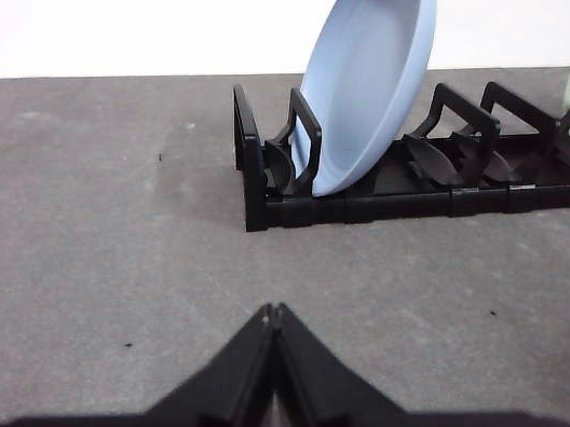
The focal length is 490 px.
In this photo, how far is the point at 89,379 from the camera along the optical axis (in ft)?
0.84

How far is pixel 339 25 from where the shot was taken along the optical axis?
43.6 centimetres

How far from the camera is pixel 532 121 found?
413mm

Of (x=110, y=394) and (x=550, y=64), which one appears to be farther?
(x=550, y=64)

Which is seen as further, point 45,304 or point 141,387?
point 45,304

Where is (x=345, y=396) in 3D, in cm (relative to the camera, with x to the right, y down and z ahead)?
(1.0, 3.1, 8.3)

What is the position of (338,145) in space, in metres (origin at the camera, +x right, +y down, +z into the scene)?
(0.044, -0.056, 0.403)

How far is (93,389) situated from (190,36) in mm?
552

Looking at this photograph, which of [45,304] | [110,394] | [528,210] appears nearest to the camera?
[110,394]

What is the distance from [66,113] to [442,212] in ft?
1.40

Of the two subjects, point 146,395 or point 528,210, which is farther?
point 528,210

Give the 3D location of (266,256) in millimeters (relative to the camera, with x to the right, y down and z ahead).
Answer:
(-14, 31, 351)

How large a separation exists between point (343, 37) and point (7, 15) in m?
0.47

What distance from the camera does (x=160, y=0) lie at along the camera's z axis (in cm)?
65.6

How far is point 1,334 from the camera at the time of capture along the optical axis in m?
0.28

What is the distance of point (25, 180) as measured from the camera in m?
0.43

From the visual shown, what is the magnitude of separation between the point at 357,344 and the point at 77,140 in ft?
1.22

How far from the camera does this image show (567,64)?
0.79m

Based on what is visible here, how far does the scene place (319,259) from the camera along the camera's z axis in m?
0.35

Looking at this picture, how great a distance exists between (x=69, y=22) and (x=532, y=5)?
0.65 m

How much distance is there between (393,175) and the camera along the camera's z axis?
1.493 feet

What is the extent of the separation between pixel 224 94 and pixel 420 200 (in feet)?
1.11

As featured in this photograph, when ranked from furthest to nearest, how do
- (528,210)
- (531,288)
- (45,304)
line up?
(528,210)
(531,288)
(45,304)
